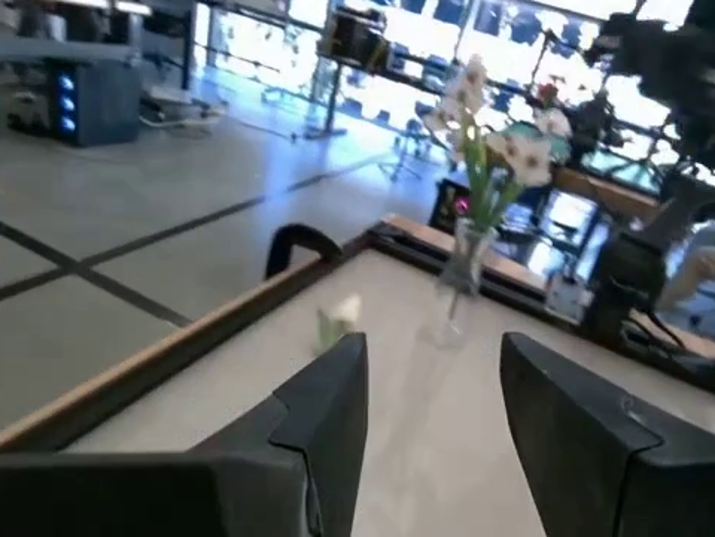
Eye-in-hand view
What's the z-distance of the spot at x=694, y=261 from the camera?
92.0 inches
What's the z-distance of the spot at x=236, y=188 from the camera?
124.0 inches
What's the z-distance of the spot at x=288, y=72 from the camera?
195.3 inches
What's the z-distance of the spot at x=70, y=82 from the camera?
118.5 inches
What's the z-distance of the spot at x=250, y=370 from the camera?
18.2 inches
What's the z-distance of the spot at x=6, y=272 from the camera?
73.7 inches
